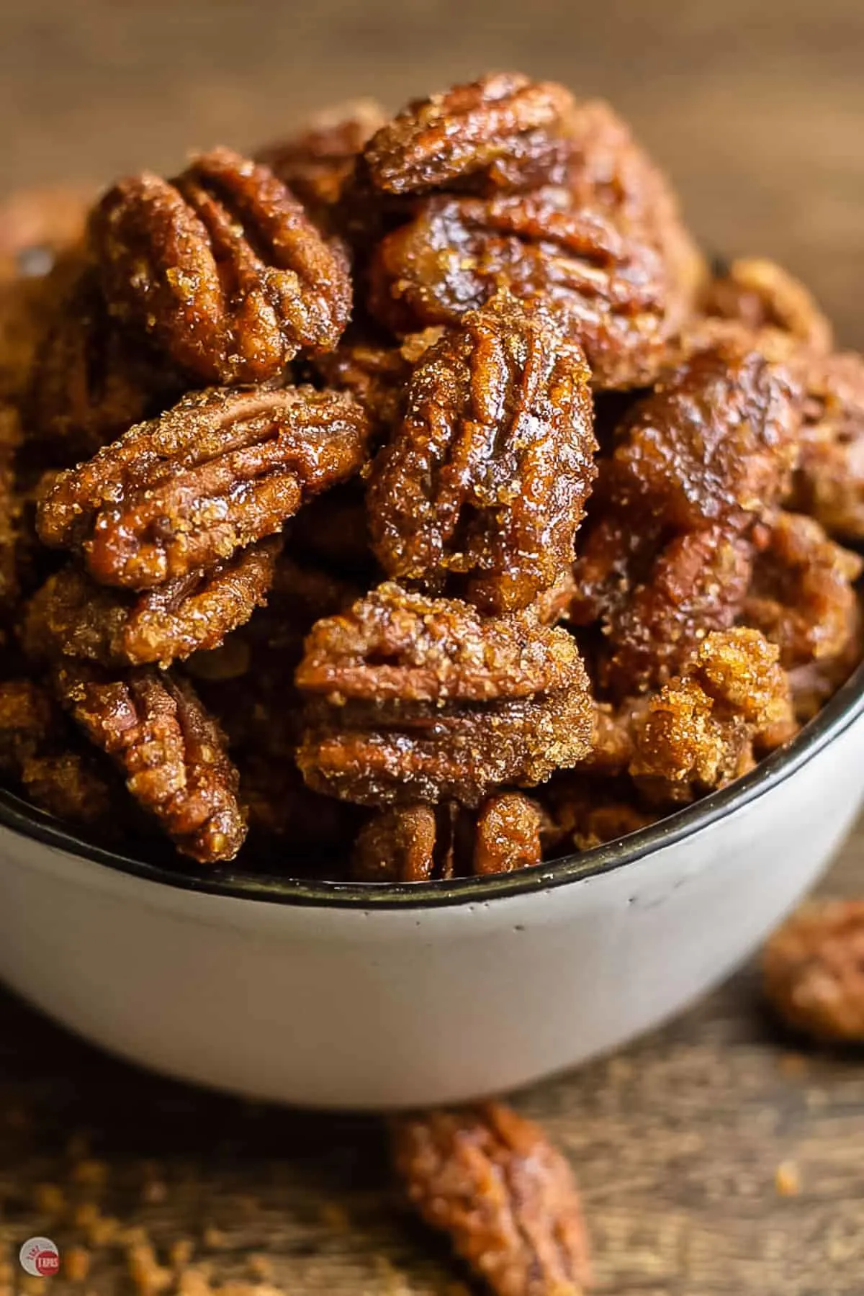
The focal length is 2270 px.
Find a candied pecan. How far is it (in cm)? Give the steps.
Pixel: (684, 511)
Edge pixels: (614, 690), (749, 350)
Span in pixels = √((749 − 614)² + (690 − 350)²) = 366 px
Physical span ≈ 3.2 cm
Depth = focal length × physical span ÷ span in pixels = 2270 × 3.2 ÷ 366 = 19.8 cm
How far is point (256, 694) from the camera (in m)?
0.196
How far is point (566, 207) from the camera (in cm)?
20.9
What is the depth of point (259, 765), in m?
0.195
